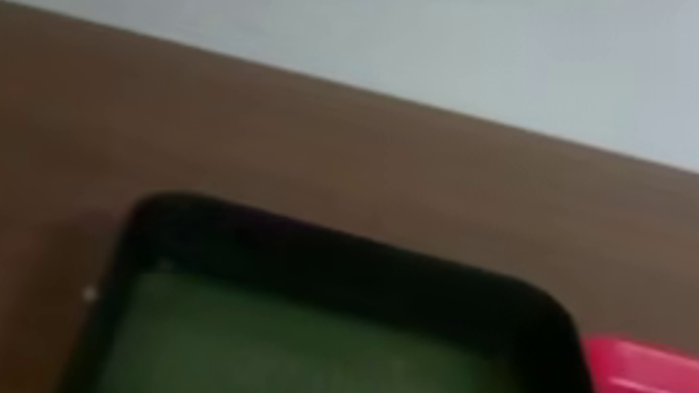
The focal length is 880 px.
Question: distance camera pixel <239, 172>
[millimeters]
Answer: 491 millimeters

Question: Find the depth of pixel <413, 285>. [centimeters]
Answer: 39.3 centimeters

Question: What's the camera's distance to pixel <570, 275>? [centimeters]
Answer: 50.2 centimeters

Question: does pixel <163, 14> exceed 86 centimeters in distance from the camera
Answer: no

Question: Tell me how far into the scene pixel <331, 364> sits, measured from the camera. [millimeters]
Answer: 369 millimeters

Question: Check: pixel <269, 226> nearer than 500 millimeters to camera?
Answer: yes

